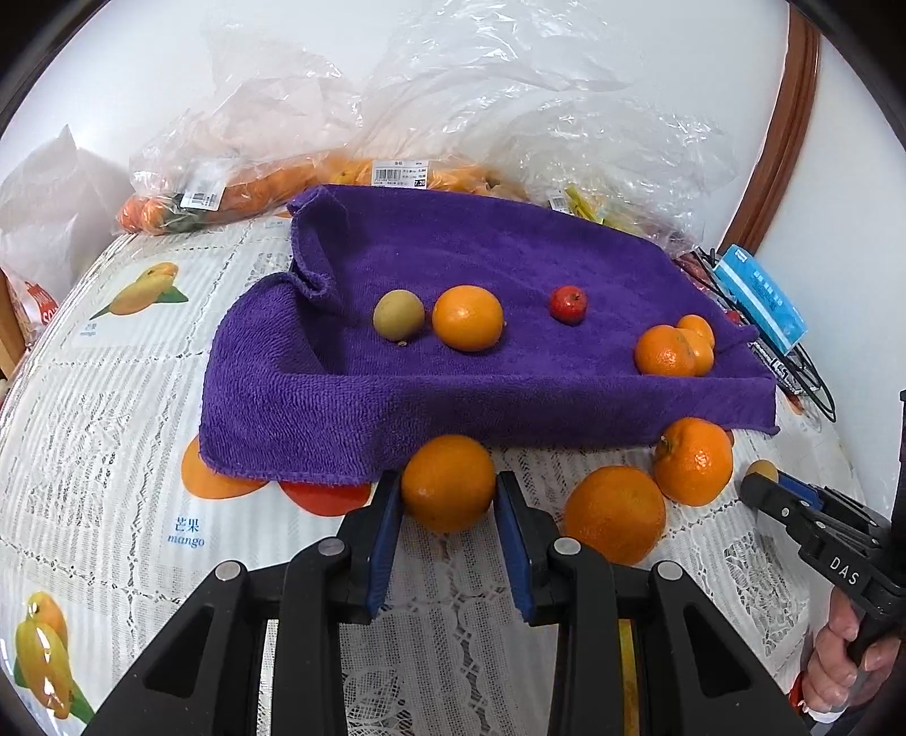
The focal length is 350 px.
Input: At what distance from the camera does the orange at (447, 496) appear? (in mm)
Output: About 103 millimetres.
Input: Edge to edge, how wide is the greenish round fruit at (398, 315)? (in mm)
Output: My estimate is 24 millimetres.
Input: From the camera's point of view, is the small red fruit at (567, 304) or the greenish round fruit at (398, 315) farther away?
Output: The small red fruit is more distant.
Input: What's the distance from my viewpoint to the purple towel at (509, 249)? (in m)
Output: Somewhere near 0.260 metres.
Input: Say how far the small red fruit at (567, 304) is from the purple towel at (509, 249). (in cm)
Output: 8.8 centimetres or so.
